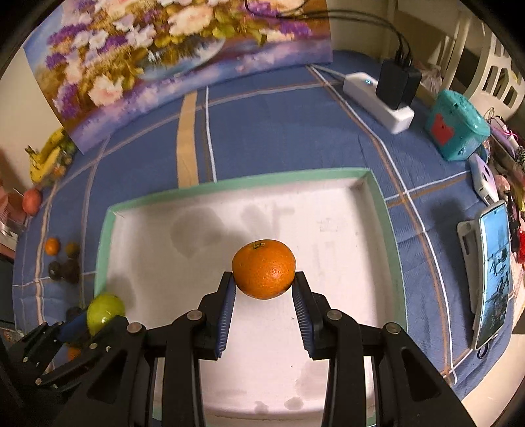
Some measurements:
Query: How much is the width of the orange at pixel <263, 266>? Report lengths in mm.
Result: Probably around 34 millimeters.
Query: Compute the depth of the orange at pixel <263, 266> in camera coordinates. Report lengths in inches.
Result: I'd estimate 4.0 inches.
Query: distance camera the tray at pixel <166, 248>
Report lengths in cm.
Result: Its depth is about 19.1 centimeters.
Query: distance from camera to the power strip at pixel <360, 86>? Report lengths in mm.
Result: It's roughly 211 millimeters from the lens.
